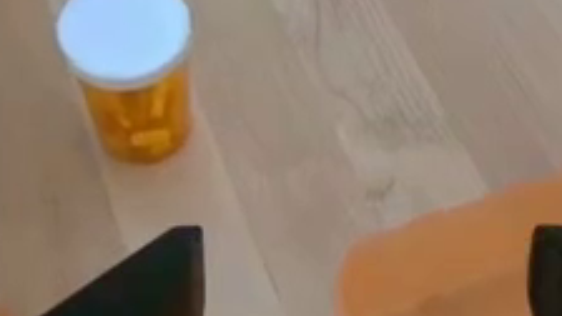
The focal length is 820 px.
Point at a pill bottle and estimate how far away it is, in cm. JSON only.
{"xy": [124, 28], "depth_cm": 27.3}
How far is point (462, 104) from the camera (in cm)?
34.0
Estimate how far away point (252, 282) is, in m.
0.30
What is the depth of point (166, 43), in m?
0.27
